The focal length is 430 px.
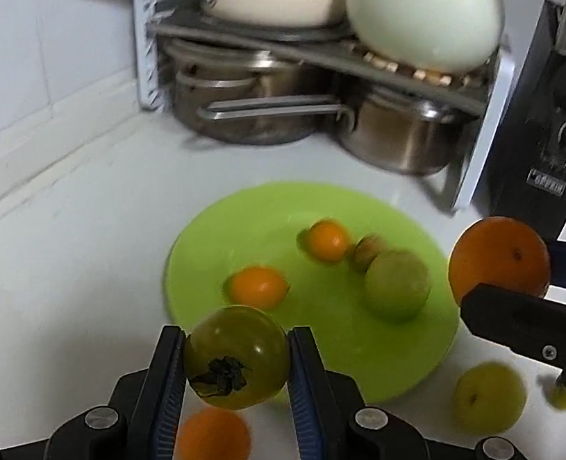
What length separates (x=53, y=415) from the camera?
21.9 centimetres

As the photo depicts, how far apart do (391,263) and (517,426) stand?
0.152m

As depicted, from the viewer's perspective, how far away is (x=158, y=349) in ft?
0.336

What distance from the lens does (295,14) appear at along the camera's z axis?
0.389 m

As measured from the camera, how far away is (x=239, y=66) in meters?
0.391

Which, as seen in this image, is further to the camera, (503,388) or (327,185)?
(327,185)

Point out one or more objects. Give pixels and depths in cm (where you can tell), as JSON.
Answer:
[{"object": "small brown fruit", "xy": [369, 250]}, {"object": "yellow-green fruit", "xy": [488, 397], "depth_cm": 22.0}, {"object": "green apple", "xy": [396, 284], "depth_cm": 28.2}, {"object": "small green tomato", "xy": [236, 355], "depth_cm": 10.4}, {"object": "lime green plate", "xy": [379, 363], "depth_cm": 26.6}, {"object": "white ceramic pot", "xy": [424, 6], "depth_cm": 30.4}]

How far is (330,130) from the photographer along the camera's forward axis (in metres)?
0.523

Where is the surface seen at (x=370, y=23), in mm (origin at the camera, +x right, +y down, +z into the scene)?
(81, -181, 341)

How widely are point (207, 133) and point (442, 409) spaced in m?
0.371

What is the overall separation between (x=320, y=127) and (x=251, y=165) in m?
0.121

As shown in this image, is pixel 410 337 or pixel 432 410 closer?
pixel 432 410

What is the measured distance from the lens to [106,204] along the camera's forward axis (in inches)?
14.80

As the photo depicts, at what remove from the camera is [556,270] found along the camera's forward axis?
146mm

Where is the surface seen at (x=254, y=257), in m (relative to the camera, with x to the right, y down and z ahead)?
(-0.022, 0.022, 0.336)

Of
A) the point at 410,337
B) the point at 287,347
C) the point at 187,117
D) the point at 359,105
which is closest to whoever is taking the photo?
the point at 287,347

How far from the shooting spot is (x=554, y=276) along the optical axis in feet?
0.482

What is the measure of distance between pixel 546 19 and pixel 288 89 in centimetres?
27.6
